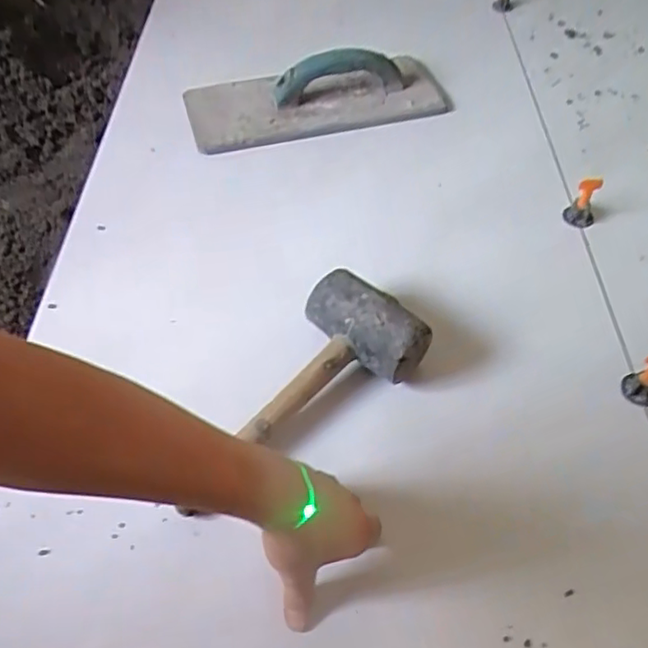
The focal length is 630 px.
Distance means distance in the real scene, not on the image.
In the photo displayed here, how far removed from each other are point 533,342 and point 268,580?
1.120ft

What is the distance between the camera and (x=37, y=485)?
12.98 inches

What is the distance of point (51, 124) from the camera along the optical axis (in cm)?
89.7

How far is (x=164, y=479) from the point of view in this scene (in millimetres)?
359

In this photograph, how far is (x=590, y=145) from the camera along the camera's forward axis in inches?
32.07

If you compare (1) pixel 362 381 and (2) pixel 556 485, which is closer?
(2) pixel 556 485

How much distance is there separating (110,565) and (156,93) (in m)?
0.57

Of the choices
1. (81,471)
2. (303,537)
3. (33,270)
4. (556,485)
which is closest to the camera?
(81,471)

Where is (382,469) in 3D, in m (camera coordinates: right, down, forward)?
(0.051, 0.127, 0.552)

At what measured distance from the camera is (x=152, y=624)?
0.47 meters

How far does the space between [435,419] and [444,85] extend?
20.33 inches

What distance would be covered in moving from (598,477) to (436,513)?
0.475 feet

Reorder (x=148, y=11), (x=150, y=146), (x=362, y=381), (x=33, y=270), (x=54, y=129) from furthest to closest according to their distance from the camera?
(x=148, y=11) > (x=54, y=129) > (x=150, y=146) > (x=33, y=270) > (x=362, y=381)

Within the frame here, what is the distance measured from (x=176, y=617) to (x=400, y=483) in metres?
0.21

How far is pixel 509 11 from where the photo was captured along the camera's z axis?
1020mm

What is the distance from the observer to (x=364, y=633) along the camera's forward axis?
0.47m

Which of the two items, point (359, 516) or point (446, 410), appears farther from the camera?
point (446, 410)

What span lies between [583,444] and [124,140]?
64.8 cm

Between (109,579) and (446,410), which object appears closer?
(109,579)

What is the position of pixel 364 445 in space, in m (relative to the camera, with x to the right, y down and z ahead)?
(0.036, 0.108, 0.562)

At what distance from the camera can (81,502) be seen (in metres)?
0.52

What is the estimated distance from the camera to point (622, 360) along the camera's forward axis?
0.61 metres

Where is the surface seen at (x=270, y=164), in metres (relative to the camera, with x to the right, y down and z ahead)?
(-0.066, -0.198, 0.780)
